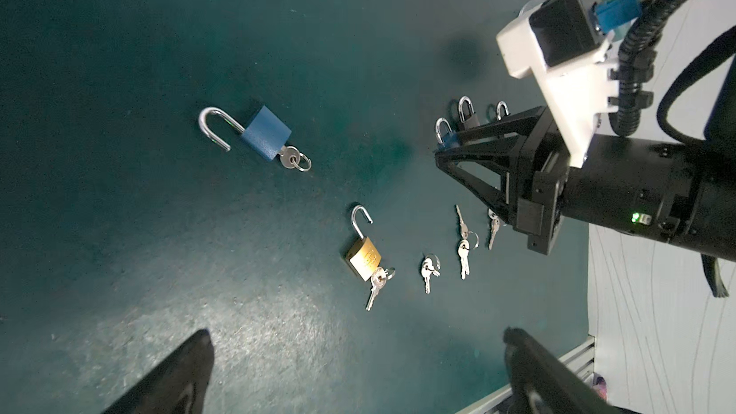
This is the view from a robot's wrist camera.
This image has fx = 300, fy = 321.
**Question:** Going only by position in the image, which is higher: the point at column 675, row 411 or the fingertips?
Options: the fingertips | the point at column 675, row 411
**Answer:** the fingertips

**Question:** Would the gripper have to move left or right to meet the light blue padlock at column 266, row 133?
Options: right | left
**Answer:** left

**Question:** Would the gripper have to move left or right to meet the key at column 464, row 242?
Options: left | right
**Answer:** right

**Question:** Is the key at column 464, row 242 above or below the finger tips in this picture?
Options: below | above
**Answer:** above

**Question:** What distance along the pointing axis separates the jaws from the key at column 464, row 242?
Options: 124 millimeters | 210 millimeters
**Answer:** 210 millimeters

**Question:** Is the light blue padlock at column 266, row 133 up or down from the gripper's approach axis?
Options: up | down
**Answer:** up

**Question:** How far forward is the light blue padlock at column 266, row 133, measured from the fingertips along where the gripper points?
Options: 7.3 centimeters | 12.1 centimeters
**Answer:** 12.1 centimeters

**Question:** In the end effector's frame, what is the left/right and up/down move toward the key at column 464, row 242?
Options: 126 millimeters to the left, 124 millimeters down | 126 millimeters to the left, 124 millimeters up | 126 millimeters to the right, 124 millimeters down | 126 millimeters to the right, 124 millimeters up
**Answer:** 126 millimeters to the right, 124 millimeters down

